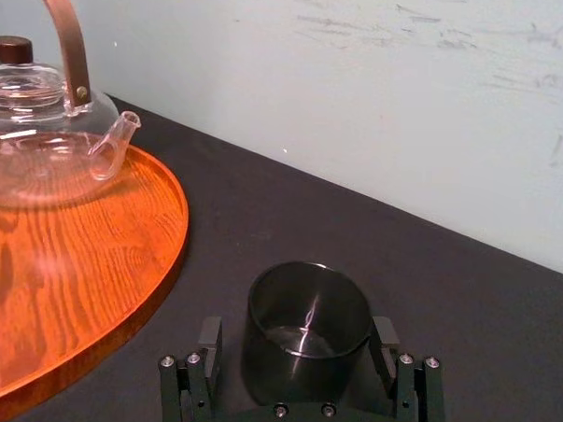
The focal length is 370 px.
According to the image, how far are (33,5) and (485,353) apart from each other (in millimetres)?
752

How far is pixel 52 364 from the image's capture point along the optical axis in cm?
18.8

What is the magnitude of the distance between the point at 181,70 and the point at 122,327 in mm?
374

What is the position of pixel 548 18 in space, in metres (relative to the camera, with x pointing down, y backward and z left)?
(-0.154, -0.292, -0.213)

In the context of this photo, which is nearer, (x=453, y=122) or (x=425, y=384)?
(x=425, y=384)

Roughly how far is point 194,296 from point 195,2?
0.357 meters

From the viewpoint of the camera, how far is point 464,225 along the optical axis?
1.286 feet

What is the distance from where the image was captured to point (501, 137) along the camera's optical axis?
13.45 inches

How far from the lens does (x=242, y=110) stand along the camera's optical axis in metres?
0.469

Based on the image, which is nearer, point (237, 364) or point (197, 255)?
point (237, 364)

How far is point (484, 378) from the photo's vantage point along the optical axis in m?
0.240

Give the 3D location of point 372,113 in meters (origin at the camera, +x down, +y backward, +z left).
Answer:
(-0.104, -0.391, -0.097)

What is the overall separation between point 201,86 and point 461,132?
321 mm

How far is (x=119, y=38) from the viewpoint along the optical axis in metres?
0.520

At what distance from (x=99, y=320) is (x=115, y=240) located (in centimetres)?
8.2

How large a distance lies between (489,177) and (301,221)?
0.629ft

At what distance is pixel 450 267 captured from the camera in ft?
1.105

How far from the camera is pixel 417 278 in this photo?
1.038 feet

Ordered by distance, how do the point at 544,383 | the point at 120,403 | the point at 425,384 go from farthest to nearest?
the point at 544,383 → the point at 120,403 → the point at 425,384

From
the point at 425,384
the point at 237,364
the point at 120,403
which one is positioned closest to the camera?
the point at 425,384

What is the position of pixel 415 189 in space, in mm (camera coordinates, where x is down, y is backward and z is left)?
(-24, -402, -146)

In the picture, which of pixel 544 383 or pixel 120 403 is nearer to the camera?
pixel 120 403

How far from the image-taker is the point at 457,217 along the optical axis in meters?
0.392
